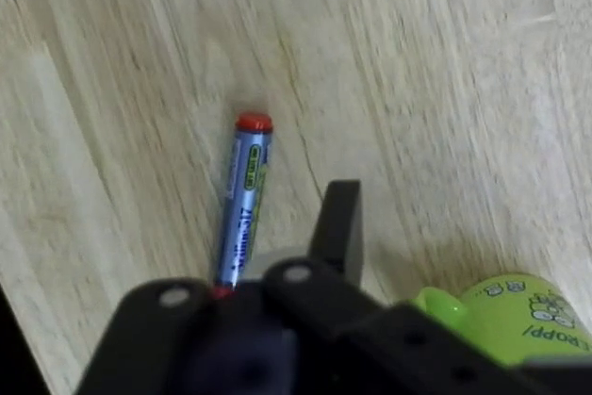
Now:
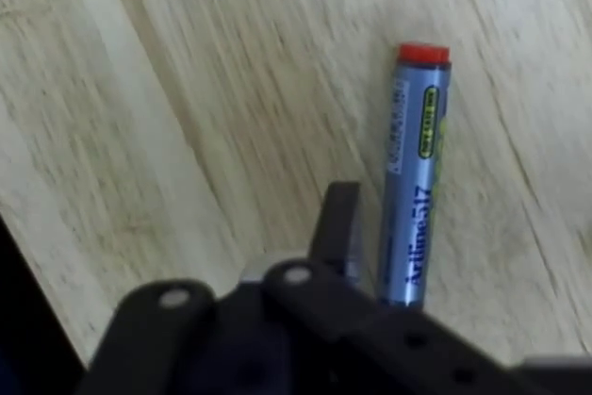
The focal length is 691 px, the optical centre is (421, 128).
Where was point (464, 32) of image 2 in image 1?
[287, 107]
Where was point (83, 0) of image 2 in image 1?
[30, 65]
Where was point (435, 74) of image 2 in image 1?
[259, 137]
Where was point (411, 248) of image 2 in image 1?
[237, 247]
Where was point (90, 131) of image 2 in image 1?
[28, 150]
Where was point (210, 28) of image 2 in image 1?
[115, 90]
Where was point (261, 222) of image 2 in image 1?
[141, 220]
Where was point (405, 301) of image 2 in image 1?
[231, 281]
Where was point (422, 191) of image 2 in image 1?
[246, 211]
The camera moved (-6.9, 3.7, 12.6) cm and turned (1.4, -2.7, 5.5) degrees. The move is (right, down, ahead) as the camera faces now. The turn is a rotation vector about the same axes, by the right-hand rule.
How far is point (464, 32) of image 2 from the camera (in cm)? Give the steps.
In image 1: (287, 107)
Lens distortion: small
With the camera's turn undone = (287, 107) rotated by (-1.4, 2.7, -5.5) degrees = (320, 135)
Disparity in x = 320 − 464 = -144 px
Pixels from centre = 320 − 421 = -101 px
Depth = (focal length × move right − pixels from centre × move ahead) / disparity = (691 × (-6.9) − (-101) × 12.6) / (-144) = (-4767.9 − (-1272.6)) / (-144) = -3495.3 / (-144) = 24.3 cm
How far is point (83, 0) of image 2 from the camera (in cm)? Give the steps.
In image 1: (30, 65)
Lens distortion: small
With the camera's turn undone = (30, 65) rotated by (-1.4, 2.7, -5.5) degrees = (69, 119)
Disparity in y = 119 − 0 = 119 px
Pixels from centre = 119 − 128 = -9 px
Depth = (focal length × move down − pixels from centre × move ahead) / disparity = (691 × 3.7 − (-9) × 12.6) / 119 = (2556.7 − (-113.4)) / 119 = 2670.1 / 119 = 22.4 cm
